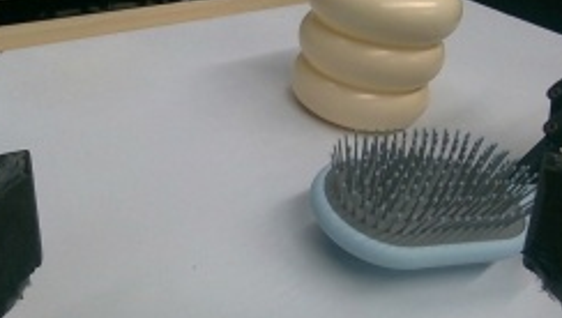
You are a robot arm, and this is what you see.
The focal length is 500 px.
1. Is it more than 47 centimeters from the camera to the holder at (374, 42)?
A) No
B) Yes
A
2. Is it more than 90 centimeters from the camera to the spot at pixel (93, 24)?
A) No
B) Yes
A
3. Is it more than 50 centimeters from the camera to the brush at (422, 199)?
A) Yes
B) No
B
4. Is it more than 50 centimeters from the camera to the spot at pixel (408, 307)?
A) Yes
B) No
B
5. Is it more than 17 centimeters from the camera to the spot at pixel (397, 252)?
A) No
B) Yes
B
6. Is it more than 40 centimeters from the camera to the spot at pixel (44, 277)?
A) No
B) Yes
A
